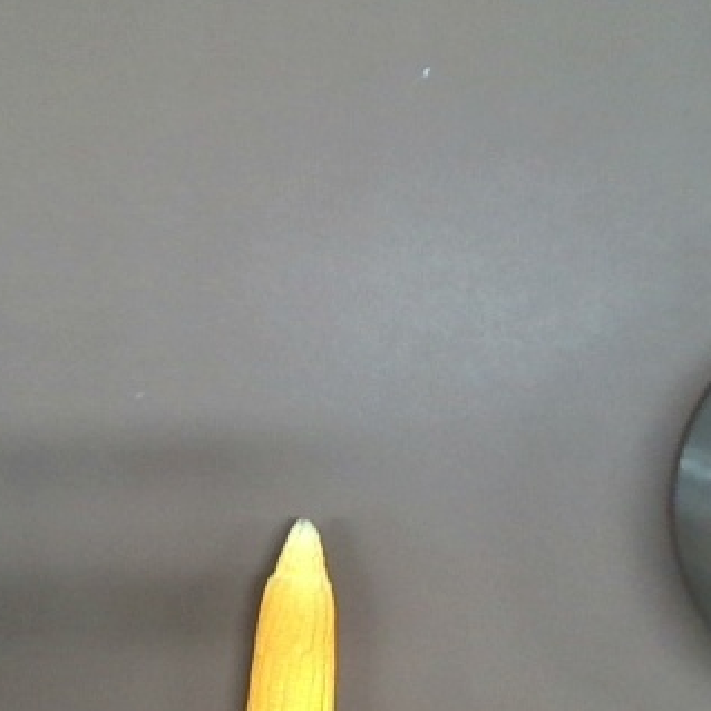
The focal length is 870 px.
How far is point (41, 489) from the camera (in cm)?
49.9
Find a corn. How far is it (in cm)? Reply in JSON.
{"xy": [293, 703], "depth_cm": 46.5}
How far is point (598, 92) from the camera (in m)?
0.460
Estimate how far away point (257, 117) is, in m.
0.470
